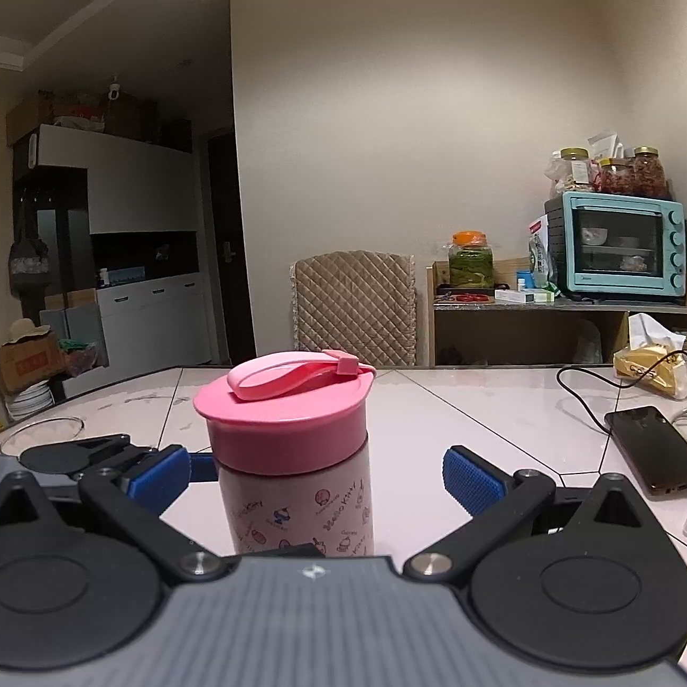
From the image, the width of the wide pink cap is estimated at 7.1 cm.
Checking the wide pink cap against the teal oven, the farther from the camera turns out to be the teal oven.
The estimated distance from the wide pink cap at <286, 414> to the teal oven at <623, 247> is 117.8 cm.
